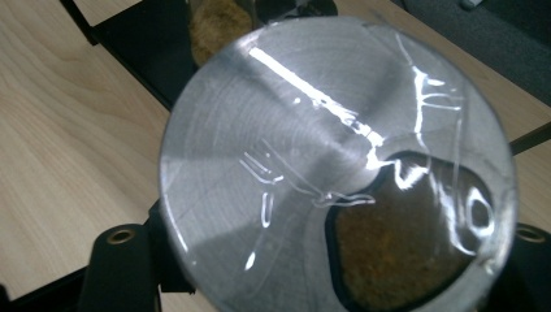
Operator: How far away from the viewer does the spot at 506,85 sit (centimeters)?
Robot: 32.9 cm
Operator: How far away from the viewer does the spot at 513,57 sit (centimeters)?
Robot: 150.7 cm
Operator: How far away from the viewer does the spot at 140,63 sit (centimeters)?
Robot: 27.4 cm
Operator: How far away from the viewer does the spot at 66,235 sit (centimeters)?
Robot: 21.5 cm
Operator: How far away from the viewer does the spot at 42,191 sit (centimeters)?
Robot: 22.5 cm
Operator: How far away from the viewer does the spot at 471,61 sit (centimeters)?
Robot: 33.9 cm
